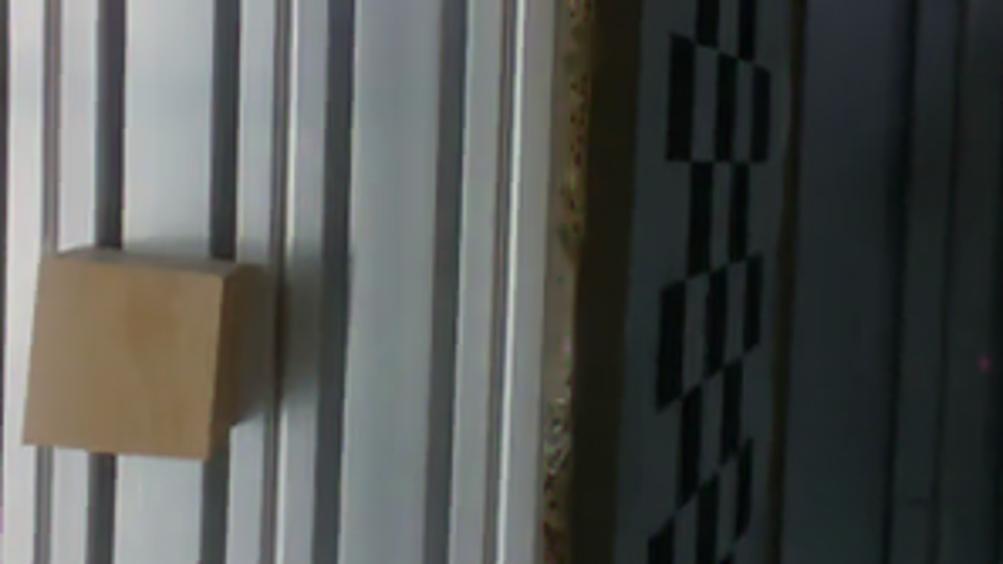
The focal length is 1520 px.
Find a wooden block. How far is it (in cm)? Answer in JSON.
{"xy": [133, 390], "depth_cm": 48.2}
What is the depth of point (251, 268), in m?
0.54
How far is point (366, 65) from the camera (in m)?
0.54
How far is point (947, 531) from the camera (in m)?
0.55
